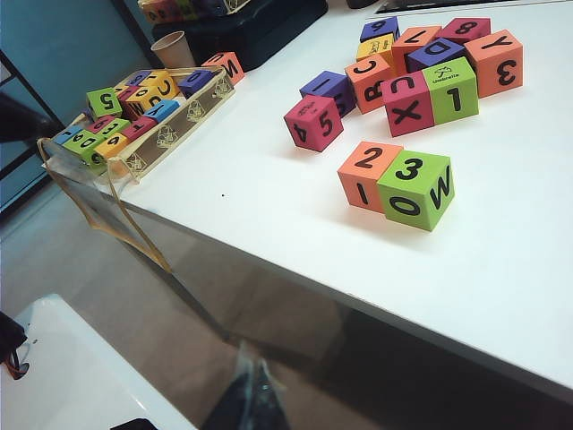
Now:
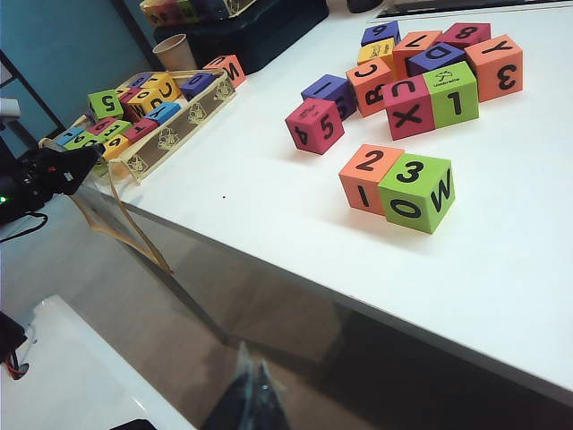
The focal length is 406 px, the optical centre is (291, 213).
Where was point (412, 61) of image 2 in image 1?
[411, 57]
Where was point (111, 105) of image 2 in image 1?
[109, 103]
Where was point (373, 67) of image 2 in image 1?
[372, 63]
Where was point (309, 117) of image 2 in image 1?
[308, 115]
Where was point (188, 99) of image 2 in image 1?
[187, 97]
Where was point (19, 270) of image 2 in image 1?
[19, 270]
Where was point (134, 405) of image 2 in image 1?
[135, 405]
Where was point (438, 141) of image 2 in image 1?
[437, 138]
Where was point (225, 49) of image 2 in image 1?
[223, 46]
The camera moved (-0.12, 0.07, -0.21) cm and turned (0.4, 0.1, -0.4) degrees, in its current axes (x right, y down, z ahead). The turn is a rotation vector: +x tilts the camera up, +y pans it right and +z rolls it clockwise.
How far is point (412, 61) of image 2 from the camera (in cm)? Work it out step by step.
Same point in image 1: (411, 57)
Lens distortion: small
With the camera's turn undone = (411, 57) rotated by (-0.4, -0.1, 0.4) degrees = (411, 61)
Disparity in x = 411 - 412 = -1 px, too small to triangulate
Depth by eye ≈ 52.8 cm
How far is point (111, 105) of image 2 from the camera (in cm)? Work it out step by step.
Same point in image 1: (109, 103)
Lens distortion: small
With the camera's turn undone = (109, 103) rotated by (-0.4, -0.1, 0.4) degrees = (109, 105)
Disparity in x = 109 - 111 = -2 px, too small to triangulate
Depth by eye ≈ 80.6 cm
